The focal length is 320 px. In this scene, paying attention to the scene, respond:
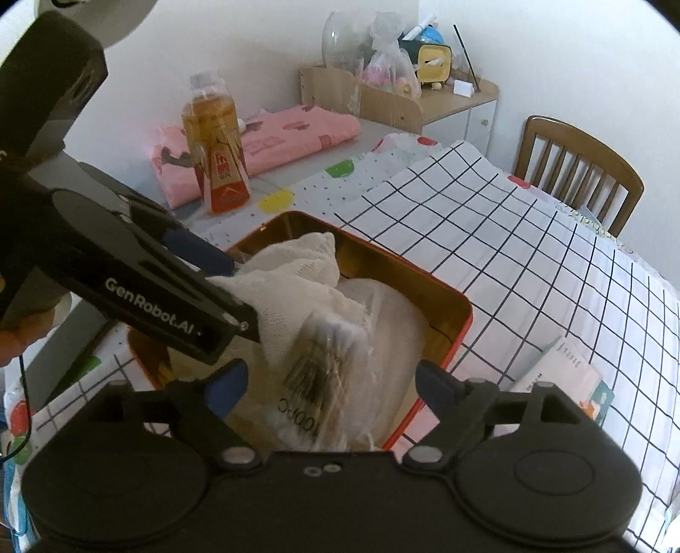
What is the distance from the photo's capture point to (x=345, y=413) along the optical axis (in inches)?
5.32

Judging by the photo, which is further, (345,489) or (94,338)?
(94,338)

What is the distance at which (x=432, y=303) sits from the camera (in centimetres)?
23.1

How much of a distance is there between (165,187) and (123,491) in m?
0.461

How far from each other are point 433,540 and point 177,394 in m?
0.076

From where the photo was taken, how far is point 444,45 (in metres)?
0.686

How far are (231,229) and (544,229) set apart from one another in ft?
1.330

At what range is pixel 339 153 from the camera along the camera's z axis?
483mm

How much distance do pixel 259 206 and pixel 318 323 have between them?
282 millimetres

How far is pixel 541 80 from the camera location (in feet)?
2.262

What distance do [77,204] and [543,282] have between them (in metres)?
0.389

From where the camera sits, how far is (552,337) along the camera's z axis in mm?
251

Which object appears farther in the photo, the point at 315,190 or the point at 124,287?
the point at 315,190

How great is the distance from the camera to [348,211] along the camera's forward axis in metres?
0.372

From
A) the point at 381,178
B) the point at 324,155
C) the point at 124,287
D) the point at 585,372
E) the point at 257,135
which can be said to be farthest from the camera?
the point at 257,135

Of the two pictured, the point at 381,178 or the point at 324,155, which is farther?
the point at 324,155

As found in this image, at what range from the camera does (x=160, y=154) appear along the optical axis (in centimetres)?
45.0

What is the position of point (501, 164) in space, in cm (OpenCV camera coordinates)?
(62.8, -47.3, 99.9)

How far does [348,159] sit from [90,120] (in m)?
0.481

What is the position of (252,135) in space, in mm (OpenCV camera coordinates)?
(-157, -299, 542)

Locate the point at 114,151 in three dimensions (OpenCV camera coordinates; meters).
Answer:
(-0.420, -0.268, 0.454)

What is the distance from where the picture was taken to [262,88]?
61.7cm

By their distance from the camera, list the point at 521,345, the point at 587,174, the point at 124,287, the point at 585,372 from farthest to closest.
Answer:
the point at 587,174, the point at 521,345, the point at 585,372, the point at 124,287
